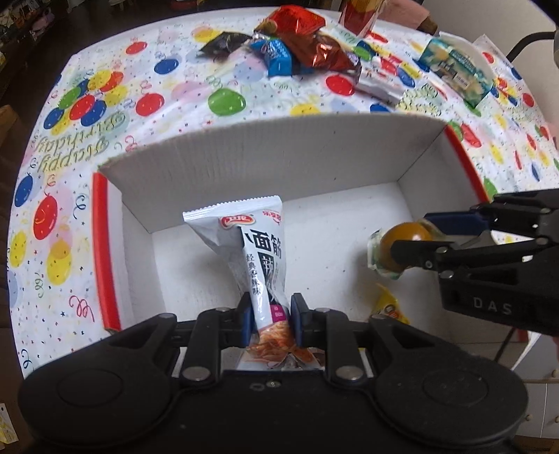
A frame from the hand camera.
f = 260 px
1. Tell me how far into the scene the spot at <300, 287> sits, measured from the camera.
About 22.4 cm
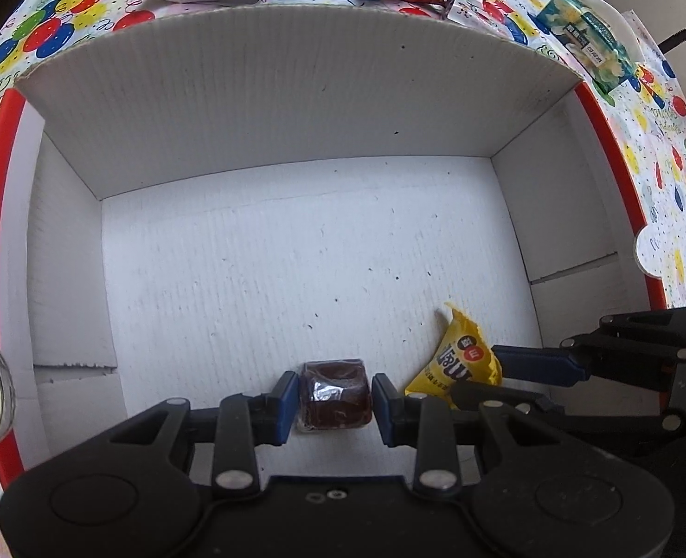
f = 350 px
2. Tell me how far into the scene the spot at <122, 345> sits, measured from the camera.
About 15.3 cm
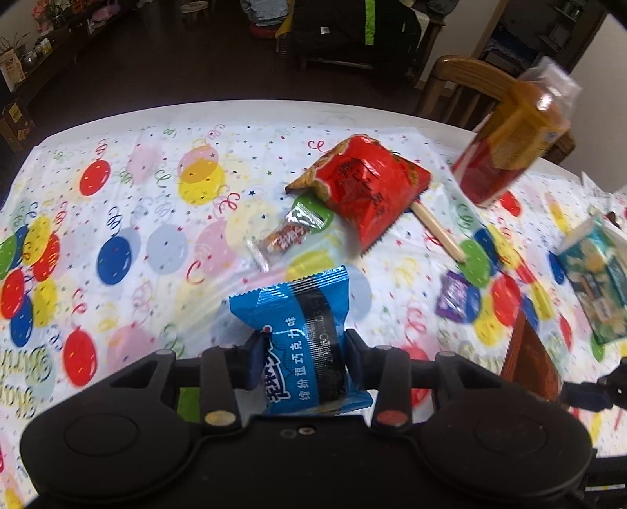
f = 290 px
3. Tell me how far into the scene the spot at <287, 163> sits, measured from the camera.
About 26.6 cm
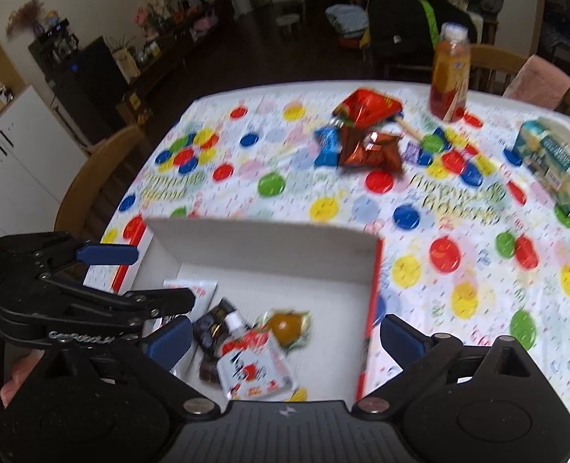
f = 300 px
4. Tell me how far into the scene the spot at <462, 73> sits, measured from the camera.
About 37.6 cm
